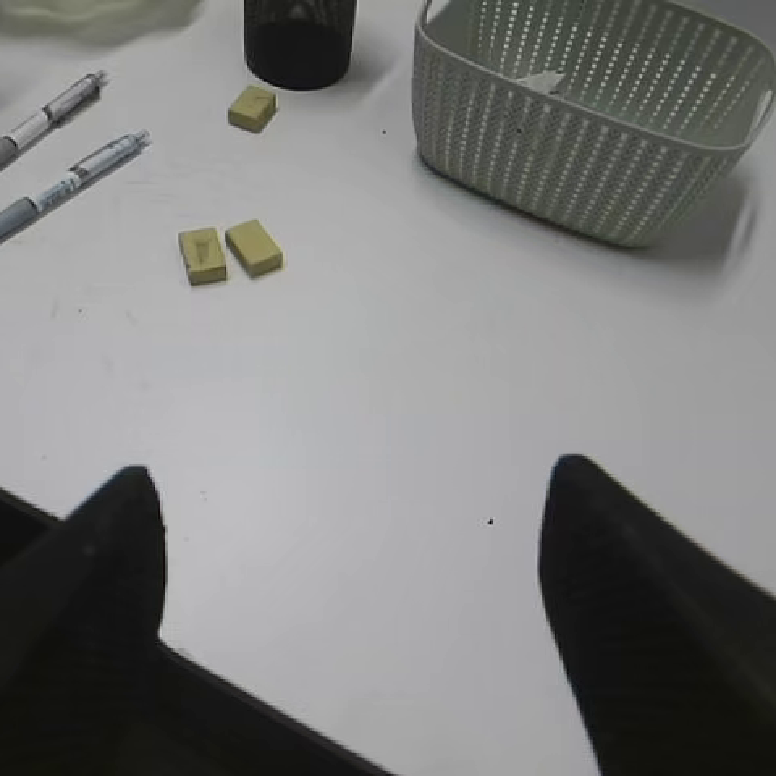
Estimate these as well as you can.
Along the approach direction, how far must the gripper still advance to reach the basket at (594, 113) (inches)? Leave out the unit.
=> 13.4
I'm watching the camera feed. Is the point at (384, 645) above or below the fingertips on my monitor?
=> below
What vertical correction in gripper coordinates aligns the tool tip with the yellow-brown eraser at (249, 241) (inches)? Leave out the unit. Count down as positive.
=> 2.2
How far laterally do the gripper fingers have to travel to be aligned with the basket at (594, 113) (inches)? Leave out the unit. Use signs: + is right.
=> 5.2
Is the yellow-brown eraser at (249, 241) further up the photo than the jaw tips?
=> yes
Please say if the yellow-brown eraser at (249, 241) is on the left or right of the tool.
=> left
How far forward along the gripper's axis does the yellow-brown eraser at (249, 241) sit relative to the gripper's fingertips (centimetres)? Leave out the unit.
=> 34.7
